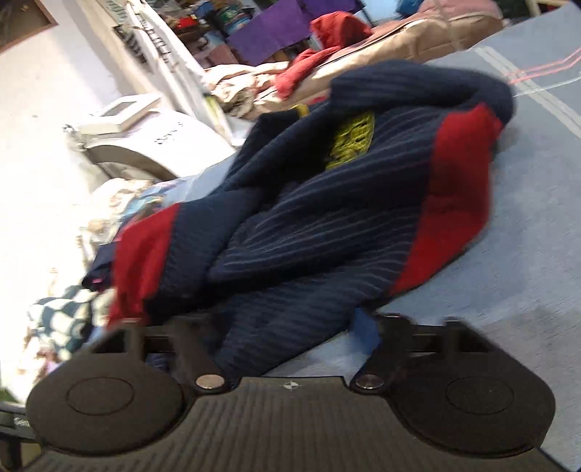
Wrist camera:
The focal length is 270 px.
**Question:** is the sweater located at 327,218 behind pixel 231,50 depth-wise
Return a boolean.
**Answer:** False

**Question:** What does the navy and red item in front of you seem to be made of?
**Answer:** It seems to be made of soft, knitted or woven fabric.

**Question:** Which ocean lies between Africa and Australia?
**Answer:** The Indian Ocean lies between Africa and Australia.

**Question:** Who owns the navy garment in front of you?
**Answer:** I can't tell from a photo

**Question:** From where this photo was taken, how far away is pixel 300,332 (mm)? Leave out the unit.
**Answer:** 117

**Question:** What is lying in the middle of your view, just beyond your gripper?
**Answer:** A crumpled piece of clothing

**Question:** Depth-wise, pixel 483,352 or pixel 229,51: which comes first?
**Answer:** pixel 483,352

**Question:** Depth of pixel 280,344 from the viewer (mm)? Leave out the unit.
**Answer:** 118

